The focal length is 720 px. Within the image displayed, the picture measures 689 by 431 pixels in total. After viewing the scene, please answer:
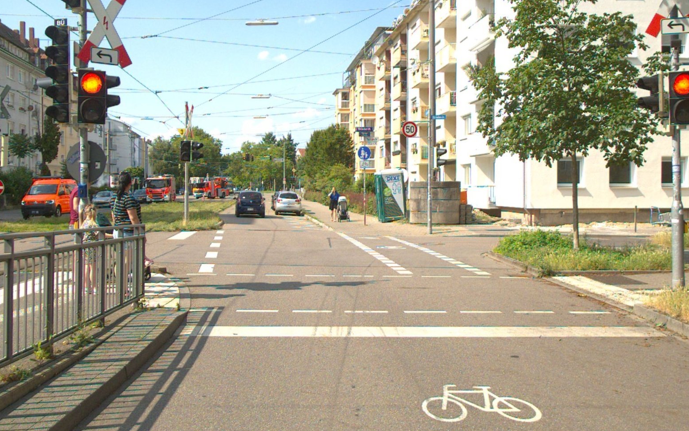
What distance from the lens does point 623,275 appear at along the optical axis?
42.1ft

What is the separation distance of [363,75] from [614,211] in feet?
151

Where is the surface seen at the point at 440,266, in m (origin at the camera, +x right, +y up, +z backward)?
(1.96, -0.98, -14.72)

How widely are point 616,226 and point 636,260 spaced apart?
1801cm

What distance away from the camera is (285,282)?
11.8 m

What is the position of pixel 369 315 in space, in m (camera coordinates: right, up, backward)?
(0.29, -1.14, -8.61)

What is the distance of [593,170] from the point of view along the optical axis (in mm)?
32188

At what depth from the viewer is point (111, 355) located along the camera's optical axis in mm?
6050

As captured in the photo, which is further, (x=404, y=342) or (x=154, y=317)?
(x=154, y=317)

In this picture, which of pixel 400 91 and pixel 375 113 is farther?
pixel 375 113

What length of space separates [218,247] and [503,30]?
349 inches

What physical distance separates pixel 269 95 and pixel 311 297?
45.2 m

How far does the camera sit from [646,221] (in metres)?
32.1

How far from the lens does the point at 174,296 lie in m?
9.99

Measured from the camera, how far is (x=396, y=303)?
9487 millimetres

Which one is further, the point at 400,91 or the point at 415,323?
the point at 400,91

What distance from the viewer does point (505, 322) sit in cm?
823

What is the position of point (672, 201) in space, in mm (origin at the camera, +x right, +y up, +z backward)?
(14747, 601, -32685)

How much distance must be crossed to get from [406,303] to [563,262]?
5.00 metres

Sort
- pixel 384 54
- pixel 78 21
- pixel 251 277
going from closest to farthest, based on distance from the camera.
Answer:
pixel 78 21 < pixel 251 277 < pixel 384 54

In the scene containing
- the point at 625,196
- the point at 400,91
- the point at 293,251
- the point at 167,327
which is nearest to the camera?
the point at 167,327

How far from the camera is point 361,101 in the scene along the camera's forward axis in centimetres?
7559

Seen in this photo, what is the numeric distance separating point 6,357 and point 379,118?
69.2m
